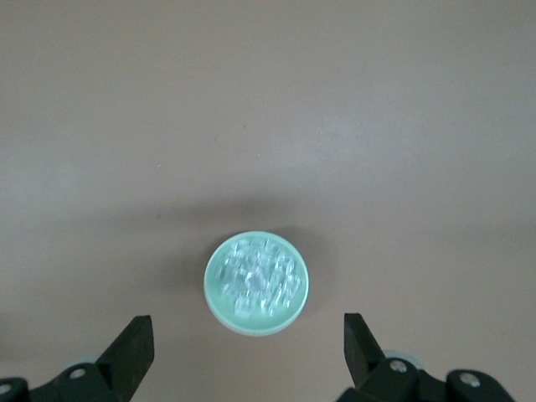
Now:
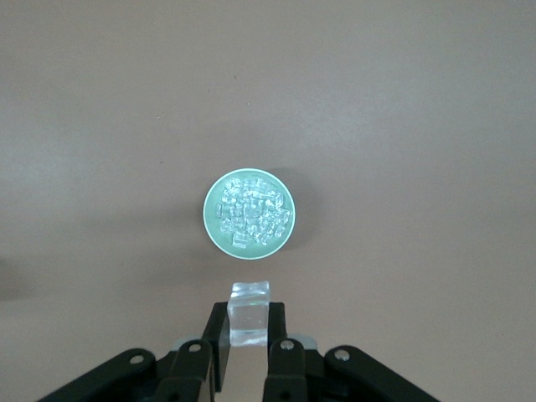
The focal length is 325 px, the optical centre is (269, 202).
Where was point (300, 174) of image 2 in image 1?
[312, 234]
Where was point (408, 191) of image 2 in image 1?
[431, 255]
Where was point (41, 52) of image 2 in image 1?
[30, 93]
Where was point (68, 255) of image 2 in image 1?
[48, 316]
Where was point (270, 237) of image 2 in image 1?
[278, 305]
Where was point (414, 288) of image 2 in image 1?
[438, 363]
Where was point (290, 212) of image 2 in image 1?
[301, 278]
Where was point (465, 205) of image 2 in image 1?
[494, 272]
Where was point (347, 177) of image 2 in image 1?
[365, 239]
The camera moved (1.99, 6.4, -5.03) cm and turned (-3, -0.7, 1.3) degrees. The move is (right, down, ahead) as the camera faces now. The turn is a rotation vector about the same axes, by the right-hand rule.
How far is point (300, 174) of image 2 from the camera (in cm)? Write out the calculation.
Same point in image 1: (312, 234)
Lens distortion: small
Without the rotation = (312, 234) rotated by (3, 0.7, -1.3) degrees = (316, 216)
Shift in y = 216 - 174 = 42 px
Pixels from centre = 216 - 202 = 14 px
Depth = (focal length × move down - pixels from centre × move ahead) / shift = (325 × 6.4 - 14 × (-5.03)) / 42 = (2080 - (-70.42)) / 42 = 2150.42 / 42 = 51.2 cm
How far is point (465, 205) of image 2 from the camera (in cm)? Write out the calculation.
Same point in image 1: (494, 272)
Lens distortion: small
Without the rotation = (494, 272) rotated by (3, 0.7, -1.3) degrees = (499, 250)
Shift in y = 250 - 205 = 45 px
Pixels from centre = 250 - 202 = 48 px
Depth = (focal length × move down - pixels from centre × move ahead) / shift = (325 × 6.4 - 48 × (-5.03)) / 45 = (2080 - (-241.44)) / 45 = 2321.44 / 45 = 51.6 cm
